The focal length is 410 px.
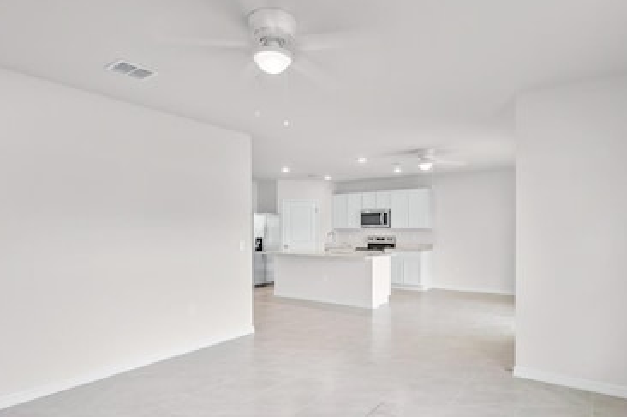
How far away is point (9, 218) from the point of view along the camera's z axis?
3.27m

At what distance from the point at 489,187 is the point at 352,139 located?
4042 mm

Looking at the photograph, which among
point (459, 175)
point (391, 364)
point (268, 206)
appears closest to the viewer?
point (391, 364)

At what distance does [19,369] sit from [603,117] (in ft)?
16.4

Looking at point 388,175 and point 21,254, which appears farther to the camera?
point 388,175

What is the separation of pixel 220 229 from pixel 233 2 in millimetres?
3082

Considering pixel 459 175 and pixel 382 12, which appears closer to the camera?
pixel 382 12

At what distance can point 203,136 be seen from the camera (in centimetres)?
474

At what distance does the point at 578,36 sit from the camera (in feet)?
8.38

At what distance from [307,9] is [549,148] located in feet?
7.91

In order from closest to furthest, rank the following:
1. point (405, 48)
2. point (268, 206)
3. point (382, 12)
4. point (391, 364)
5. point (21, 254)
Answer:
1. point (382, 12)
2. point (405, 48)
3. point (21, 254)
4. point (391, 364)
5. point (268, 206)

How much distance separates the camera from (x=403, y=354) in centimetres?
424

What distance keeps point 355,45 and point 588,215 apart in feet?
7.57

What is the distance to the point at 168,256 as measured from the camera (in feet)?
14.4

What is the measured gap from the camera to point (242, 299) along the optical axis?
17.0ft

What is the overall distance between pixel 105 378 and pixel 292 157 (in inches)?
170

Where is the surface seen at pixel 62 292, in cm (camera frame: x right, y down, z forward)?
(-210, 72, 353)

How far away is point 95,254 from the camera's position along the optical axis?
149 inches

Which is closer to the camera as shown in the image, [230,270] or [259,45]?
[259,45]

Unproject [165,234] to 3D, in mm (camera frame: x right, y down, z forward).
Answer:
(-1537, 287, 4364)

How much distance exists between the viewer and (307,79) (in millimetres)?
3392

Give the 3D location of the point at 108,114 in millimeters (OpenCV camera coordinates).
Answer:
(-1853, -842, 3909)

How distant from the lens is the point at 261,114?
4.37 m
